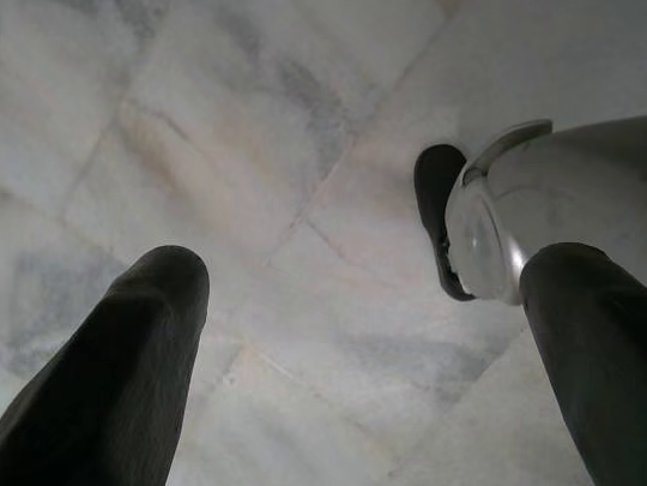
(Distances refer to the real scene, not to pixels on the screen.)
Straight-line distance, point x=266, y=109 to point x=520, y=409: 47.7 cm.
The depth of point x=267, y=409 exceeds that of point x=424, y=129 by 8.7 cm.
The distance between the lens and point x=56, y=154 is 60.0 cm.
